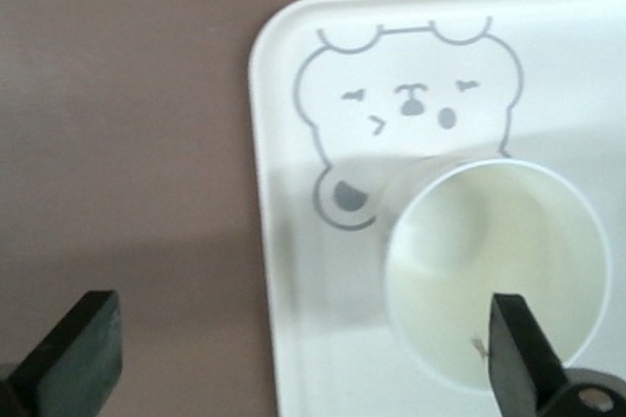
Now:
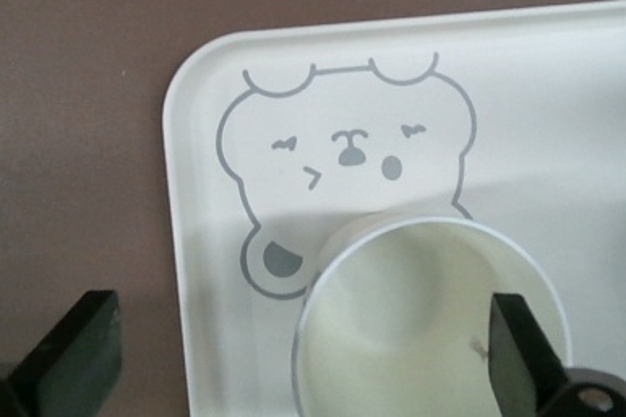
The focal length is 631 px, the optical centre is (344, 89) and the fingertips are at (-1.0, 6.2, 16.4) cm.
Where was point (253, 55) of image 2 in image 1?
[327, 16]
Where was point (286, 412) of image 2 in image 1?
[351, 327]
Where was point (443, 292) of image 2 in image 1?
[492, 226]
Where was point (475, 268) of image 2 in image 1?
[523, 205]
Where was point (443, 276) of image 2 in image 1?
[492, 212]
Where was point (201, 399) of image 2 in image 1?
[281, 316]
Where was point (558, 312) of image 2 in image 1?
[601, 244]
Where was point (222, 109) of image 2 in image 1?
[299, 63]
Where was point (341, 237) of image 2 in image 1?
[405, 177]
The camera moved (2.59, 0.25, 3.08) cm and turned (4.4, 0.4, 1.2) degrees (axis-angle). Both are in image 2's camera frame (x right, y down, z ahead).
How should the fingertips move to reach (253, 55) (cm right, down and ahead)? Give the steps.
Match in image 1: (327, 16)
Lens distortion: small
Corrected for the turn = (327, 16) rotated by (-4.4, -0.4, -1.2) degrees = (322, 65)
Shift in x = 322 - 253 = 69 px
Pixels from centre = 322 - 344 = -22 px
Depth = (focal length * move right - pixels from centre * move ahead) / shift = (631 * 2.59 - (-22) * 3.08) / 69 = (1634.29 - (-67.76)) / 69 = 1702.05 / 69 = 24.7 cm
Right of the camera = (x - centre x) * depth / focal length = (253 - 344) * 24.7 / 631 = -3.6 cm
Down from the camera = (y - centre y) * depth / focal length = (55 - 89) * 24.7 / 631 = -1.3 cm
Offset = (right, down, depth) - fingertips = (-3.6, -1.3, 24.7) - (-1.0, 6.2, 16.4) = (-2.6, -7.5, 8.3) cm
Would the fingertips close on that exact spot? no
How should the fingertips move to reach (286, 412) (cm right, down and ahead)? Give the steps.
Match in image 1: (351, 327)
Lens distortion: small
Corrected for the turn = (351, 327) rotated by (-4.4, -0.4, -1.2) degrees = (352, 384)
Shift in x = 352 - 286 = 66 px
Pixels from centre = 352 - 344 = 8 px
Depth = (focal length * move right - pixels from centre * move ahead) / shift = (631 * 2.59 - 8 * 3.08) / 66 = (1634.29 - 24.64) / 66 = 1609.65 / 66 = 24.4 cm
Right of the camera = (x - centre x) * depth / focal length = (286 - 344) * 24.4 / 631 = -2.2 cm
Down from the camera = (y - centre y) * depth / focal length = (412 - 89) * 24.4 / 631 = 12.5 cm
Offset = (right, down, depth) - fingertips = (-2.2, 12.5, 24.4) - (-1.0, 6.2, 16.4) = (-1.2, 6.3, 8.0) cm
Would the fingertips close on that exact spot? no
